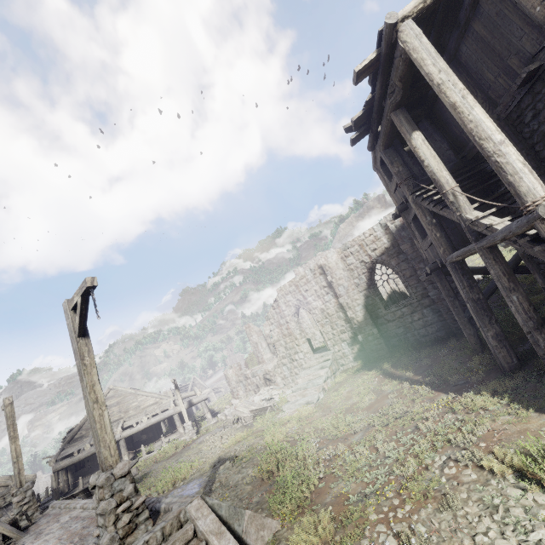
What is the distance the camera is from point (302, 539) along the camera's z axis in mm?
5145

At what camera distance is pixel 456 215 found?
7.50m

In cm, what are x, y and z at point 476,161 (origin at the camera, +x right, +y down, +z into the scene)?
(700, -381, 935)

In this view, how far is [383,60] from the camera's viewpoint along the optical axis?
720 cm

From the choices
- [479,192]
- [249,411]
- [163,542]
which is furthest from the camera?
[249,411]

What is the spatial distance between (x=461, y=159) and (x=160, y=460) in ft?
77.8

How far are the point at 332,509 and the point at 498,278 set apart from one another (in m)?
6.78

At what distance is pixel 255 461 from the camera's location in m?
10.5

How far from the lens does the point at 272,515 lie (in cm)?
657

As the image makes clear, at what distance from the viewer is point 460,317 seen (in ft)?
36.5

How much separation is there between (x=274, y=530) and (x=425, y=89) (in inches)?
514

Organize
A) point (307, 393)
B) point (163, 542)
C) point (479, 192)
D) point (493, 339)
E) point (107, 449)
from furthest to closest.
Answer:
point (307, 393)
point (479, 192)
point (493, 339)
point (107, 449)
point (163, 542)

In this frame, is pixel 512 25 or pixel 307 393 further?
pixel 307 393

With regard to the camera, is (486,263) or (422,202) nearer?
(486,263)

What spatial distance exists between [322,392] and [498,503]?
12.5 m

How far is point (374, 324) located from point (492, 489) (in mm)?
12745

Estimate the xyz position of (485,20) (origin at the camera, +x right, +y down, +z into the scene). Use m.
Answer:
(5.24, -6.20, 6.70)

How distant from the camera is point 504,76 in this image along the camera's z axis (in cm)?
692

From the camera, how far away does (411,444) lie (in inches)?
272

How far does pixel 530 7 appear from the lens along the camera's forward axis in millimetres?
5586

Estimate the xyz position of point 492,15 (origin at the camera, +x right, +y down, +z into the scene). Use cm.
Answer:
(525, -612, 650)

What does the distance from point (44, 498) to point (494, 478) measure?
3346 cm
